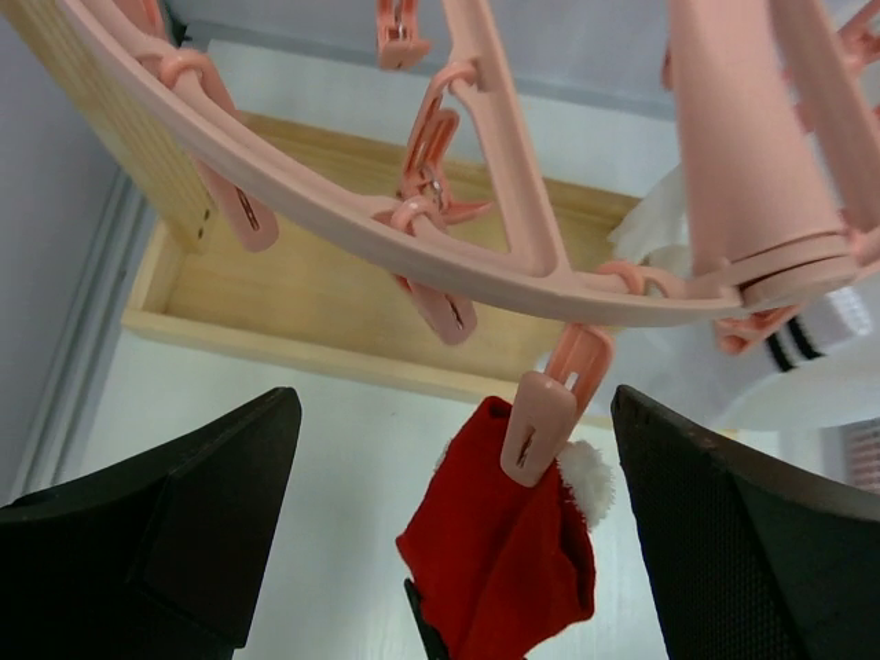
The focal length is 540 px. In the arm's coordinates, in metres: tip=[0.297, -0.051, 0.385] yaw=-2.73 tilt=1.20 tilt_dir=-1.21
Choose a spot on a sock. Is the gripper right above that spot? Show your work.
Sock: pixel (497, 550)
Where the gripper would land: (408, 477)
Error right in the image ≈ 0.023 m
Error up in the image ≈ -0.043 m
Image right, in the arm's axes = (cos(yaw), sin(yaw)) = (cos(-2.73), sin(-2.73)) = (-0.916, -0.400)
Image up, in the arm's axes = (-sin(yaw), cos(yaw)) = (0.400, -0.916)
Move = error right × image right + error up × image up = 0.023 × (-0.916, -0.400) + (-0.043) × (0.400, -0.916) = (-0.038, 0.030) m
Goal = tip + move = (0.297, -0.051) + (-0.038, 0.030) = (0.259, -0.021) m
Length of the move = √((-0.038)² + 0.030²) = 0.048 m
Lined up (within 0.02 m)? 0.048 ≥ 0.02, so no
